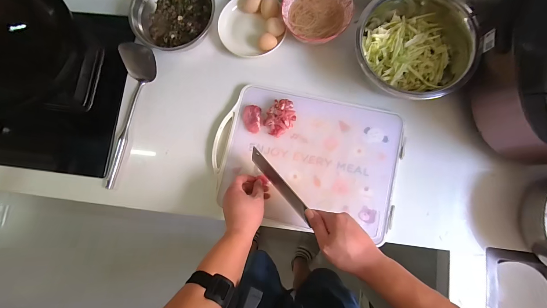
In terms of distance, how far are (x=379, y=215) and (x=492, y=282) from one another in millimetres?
287

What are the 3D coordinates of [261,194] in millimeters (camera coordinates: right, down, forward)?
(-25, 84, 484)

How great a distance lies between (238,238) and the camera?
413mm

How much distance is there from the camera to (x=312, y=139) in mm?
570

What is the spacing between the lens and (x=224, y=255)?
389mm

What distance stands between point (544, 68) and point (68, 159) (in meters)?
1.257

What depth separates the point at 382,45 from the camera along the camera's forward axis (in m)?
0.556

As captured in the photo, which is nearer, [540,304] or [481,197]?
[481,197]

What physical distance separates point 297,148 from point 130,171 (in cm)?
43.4

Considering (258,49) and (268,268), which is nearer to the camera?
(258,49)

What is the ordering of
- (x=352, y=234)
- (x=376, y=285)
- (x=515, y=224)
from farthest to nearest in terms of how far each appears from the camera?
(x=515, y=224), (x=352, y=234), (x=376, y=285)

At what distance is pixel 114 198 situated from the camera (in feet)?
1.944

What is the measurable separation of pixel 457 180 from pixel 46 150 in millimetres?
1192

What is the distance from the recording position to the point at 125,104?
635 mm

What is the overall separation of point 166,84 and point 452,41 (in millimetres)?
736

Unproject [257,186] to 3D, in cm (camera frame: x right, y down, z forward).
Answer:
(-3.4, 7.0, 50.7)

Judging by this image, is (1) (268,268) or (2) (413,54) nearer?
(2) (413,54)

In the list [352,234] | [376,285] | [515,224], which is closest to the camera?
[376,285]

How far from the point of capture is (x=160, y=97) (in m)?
0.635

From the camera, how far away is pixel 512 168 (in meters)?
0.520

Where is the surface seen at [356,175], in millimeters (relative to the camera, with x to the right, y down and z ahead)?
(195, 51, 554)

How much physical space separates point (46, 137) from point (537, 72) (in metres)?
1.227

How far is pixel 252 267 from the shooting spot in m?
0.789
